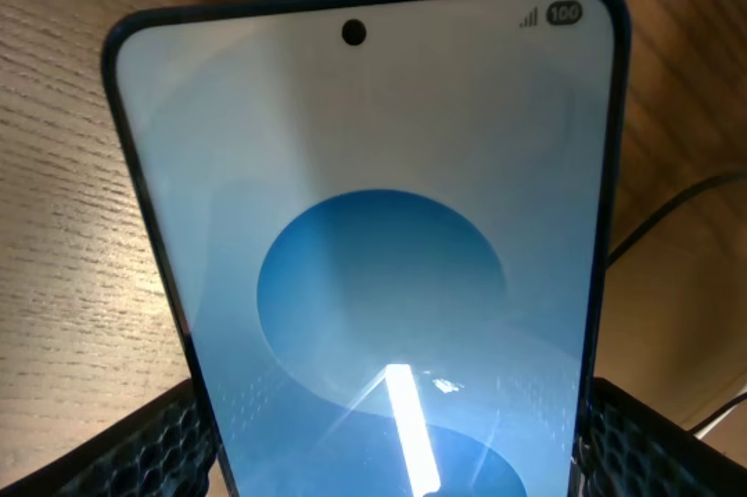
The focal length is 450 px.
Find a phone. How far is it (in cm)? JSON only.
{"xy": [370, 139], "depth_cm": 6.9}
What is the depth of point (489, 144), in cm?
6.9
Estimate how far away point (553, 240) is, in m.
0.074
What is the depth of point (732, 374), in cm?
42.1
